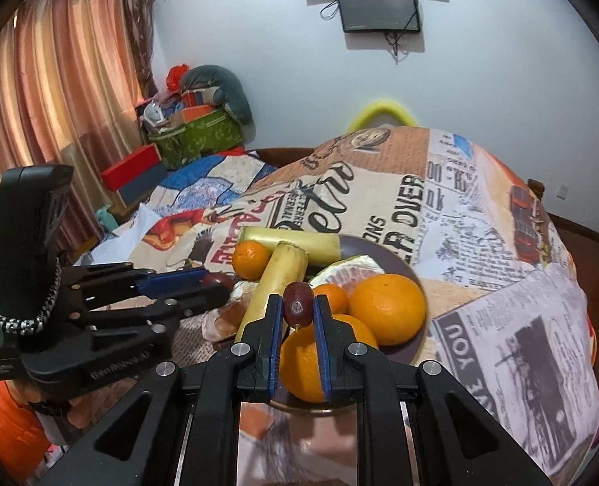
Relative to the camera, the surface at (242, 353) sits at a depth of 7.4 cm.
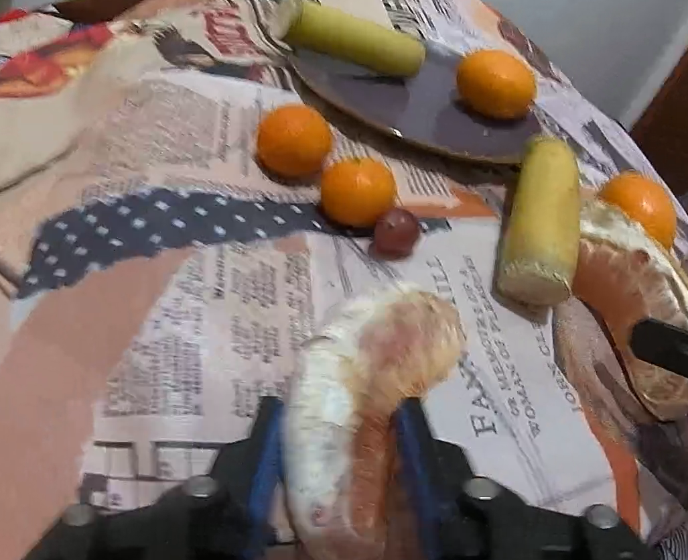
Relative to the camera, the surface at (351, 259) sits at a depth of 16.9 cm.
